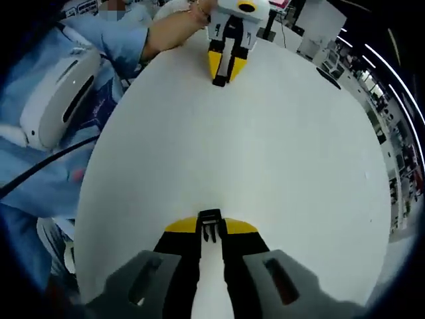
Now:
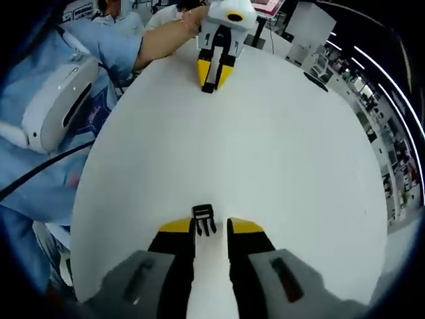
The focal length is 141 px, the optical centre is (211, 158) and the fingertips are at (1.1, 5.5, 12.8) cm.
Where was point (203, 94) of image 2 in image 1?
[214, 88]
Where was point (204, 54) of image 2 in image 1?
[214, 46]
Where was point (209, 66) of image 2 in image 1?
[220, 58]
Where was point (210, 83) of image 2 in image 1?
[222, 76]
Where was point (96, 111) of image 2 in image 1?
[101, 105]
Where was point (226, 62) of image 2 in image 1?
[238, 54]
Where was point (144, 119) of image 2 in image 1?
[150, 114]
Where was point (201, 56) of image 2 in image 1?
[212, 47]
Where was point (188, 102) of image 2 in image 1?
[198, 95]
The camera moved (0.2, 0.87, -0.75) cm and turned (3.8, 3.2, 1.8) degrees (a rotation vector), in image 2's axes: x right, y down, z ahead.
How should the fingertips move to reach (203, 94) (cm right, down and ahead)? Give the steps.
Match in image 1: (214, 88)
Lens distortion: small
With the camera's turn undone = (214, 88) rotated by (-3.8, -3.2, -1.8) degrees = (204, 99)
Disparity in y = 99 − 94 = 5 px, too small to triangulate
Depth ≈ 21.8 cm
Right of the camera ≈ -1.4 cm
Down from the camera ≈ -10.7 cm
From the fingertips = (right, down, depth) − fingertips = (-1.4, -10.7, 21.8) − (1.1, 5.5, 12.8) = (-2.5, -16.2, 9.0) cm
Would closing now pinch that exact spot? no
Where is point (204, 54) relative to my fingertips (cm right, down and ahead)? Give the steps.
Match in image 1: (214, 46)
Lens distortion: too large to triangulate
Depth ≈ 18.3 cm
Right of the camera ≈ -1.3 cm
Down from the camera ≈ -16.9 cm
From the fingertips = (right, down, depth) − fingertips = (-1.3, -16.9, 18.3) − (1.1, 5.5, 12.8) = (-2.4, -22.4, 5.5) cm
Would closing now pinch that exact spot? no
